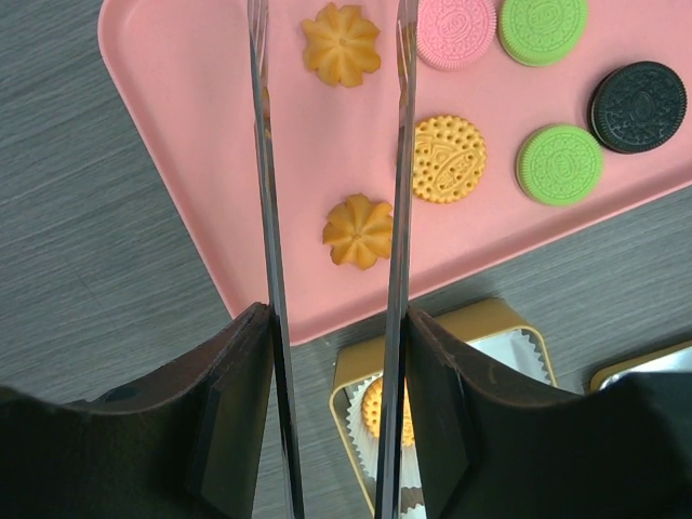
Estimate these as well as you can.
Looking from the camera, should the label 'the orange flower cookie at (340, 51) is on the left of the round orange cookie at (450, 156)' be rejected?
Answer:
no
If someone blew on the tray at (176, 60) from the side facing away from the middle of the photo, which way would it drift in the image, right or left?
Answer:
right
Is the right half of the image free of the round orange cookie at (450, 156)?
Answer:
no
If a vertical line is drawn on the image halfway between the black cookie at (640, 100) and the orange flower cookie at (340, 51), is the black cookie at (640, 100) to its right or left?
Answer:
right
If the tray at (176, 60) slid sideways at a constant speed, which way, left or right, would get it out of the photo sooner?
Answer:
left
